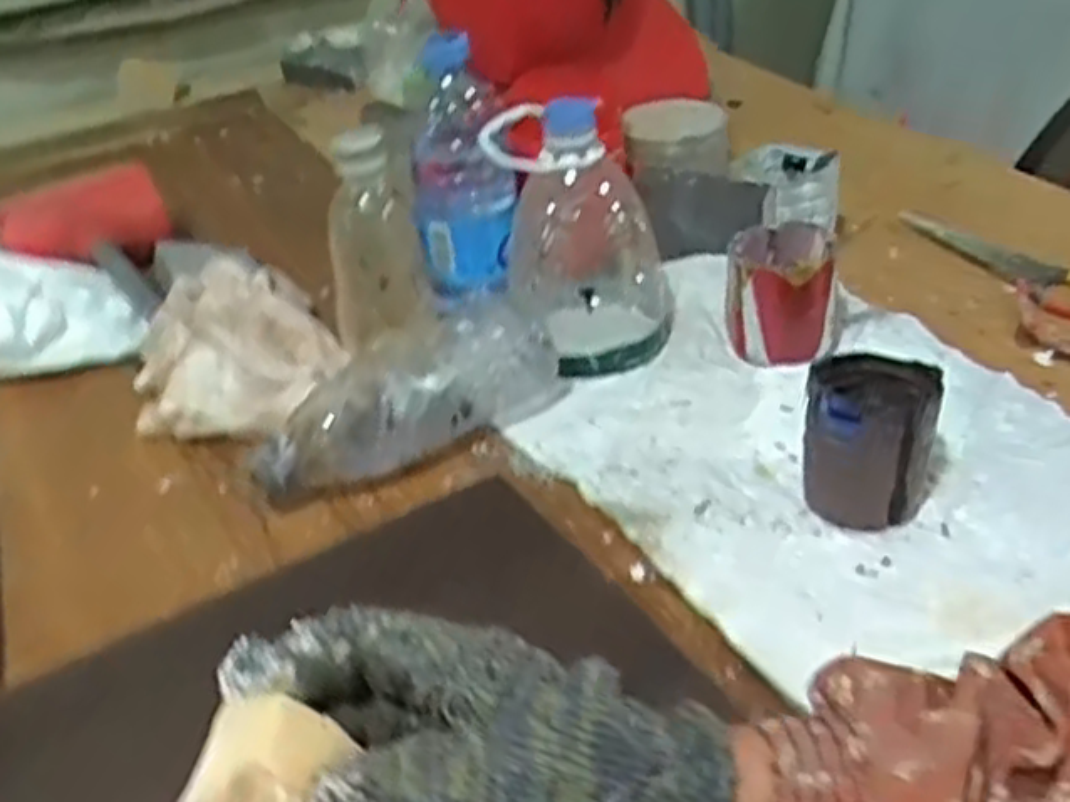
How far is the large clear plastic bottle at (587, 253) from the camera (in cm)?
69.7
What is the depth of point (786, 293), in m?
0.677
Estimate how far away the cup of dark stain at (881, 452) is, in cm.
59.1
